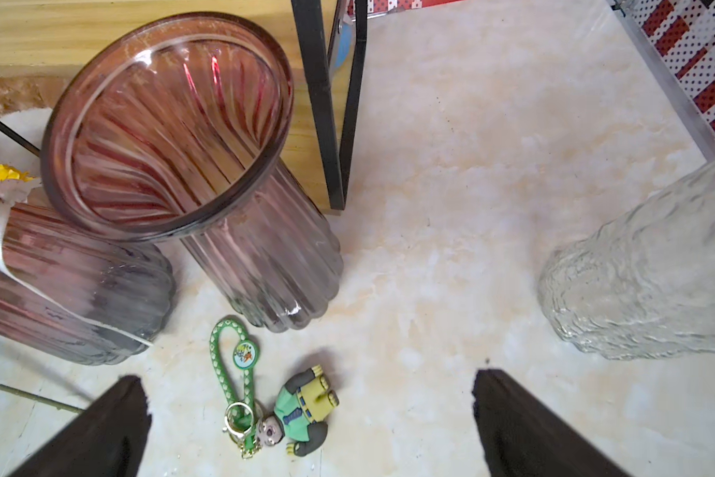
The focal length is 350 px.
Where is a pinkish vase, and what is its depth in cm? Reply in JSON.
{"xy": [172, 117], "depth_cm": 16.7}
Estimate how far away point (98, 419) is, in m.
0.079
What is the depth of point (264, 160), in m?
0.111
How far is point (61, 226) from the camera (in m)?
0.218
